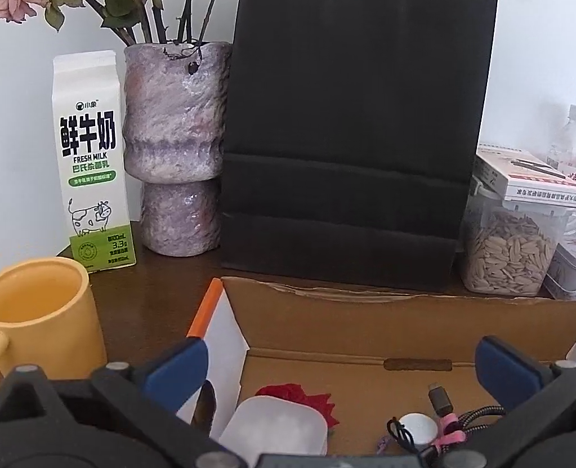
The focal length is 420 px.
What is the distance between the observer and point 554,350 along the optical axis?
0.311 meters

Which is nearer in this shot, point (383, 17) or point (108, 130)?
point (383, 17)

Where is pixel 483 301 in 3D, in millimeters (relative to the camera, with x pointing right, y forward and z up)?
(149, 295, -52)

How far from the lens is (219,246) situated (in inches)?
20.14

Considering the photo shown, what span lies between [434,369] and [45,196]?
0.623 m

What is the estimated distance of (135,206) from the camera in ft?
1.660

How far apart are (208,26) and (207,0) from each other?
3.4cm

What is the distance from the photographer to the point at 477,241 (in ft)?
1.371

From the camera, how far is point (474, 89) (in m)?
0.354

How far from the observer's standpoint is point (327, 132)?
40.3 cm

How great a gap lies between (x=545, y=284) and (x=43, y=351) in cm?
51.8

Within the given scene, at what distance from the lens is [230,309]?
312 millimetres

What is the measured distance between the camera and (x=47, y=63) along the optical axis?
524 mm

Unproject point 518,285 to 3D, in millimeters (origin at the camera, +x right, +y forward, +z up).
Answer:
(260, 423, -59)

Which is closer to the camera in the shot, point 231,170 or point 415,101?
point 415,101

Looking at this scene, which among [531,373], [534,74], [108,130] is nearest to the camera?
[531,373]

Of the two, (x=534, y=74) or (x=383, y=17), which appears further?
(x=534, y=74)

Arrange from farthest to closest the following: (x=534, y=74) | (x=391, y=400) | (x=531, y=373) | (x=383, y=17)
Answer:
(x=534, y=74), (x=383, y=17), (x=391, y=400), (x=531, y=373)

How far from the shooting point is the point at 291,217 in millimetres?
439

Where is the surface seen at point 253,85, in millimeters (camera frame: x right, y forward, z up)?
(-37, 397, 145)

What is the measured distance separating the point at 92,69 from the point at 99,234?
17.3cm

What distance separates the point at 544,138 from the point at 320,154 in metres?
0.304

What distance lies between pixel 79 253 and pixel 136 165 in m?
0.114
